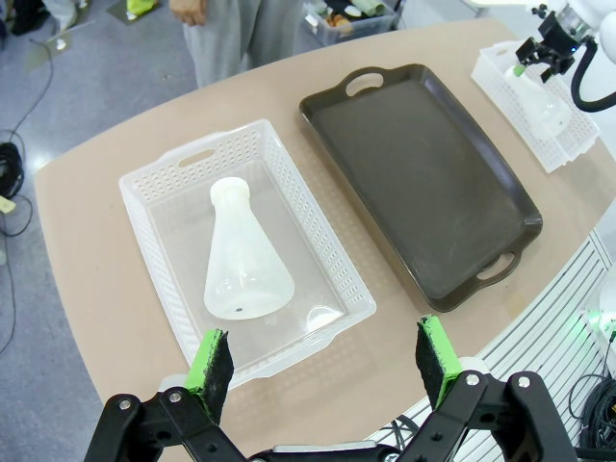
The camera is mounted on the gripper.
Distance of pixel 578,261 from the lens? 27.2 inches or so.
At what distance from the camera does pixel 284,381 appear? Estimated at 16.3 inches.
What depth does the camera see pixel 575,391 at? I'd estimate 22.6 inches.
